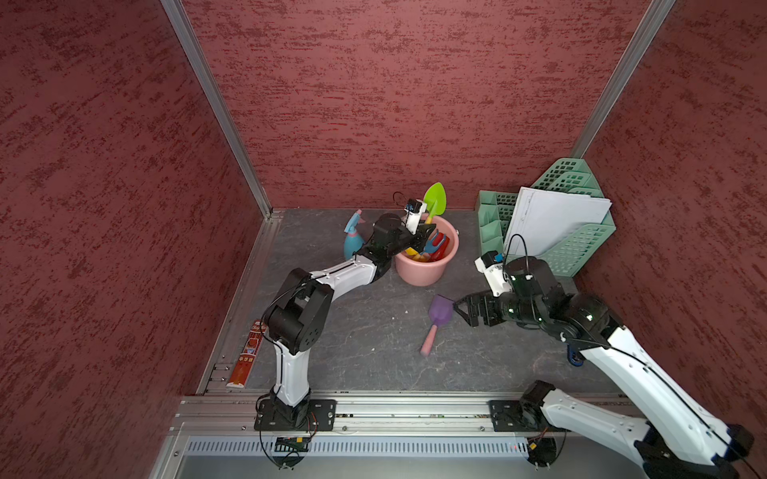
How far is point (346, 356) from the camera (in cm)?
85.8
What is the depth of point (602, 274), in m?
0.926
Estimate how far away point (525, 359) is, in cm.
85.8
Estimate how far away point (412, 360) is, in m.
0.849
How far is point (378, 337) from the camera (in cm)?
89.1
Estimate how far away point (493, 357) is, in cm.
85.8
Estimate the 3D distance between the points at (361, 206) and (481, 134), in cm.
56.2
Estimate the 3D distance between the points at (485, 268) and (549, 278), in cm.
14.3
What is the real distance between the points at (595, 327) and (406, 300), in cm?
60.7
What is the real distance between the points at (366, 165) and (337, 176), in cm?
12.8
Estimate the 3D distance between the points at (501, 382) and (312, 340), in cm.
57.6
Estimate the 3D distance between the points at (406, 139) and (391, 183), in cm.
20.5
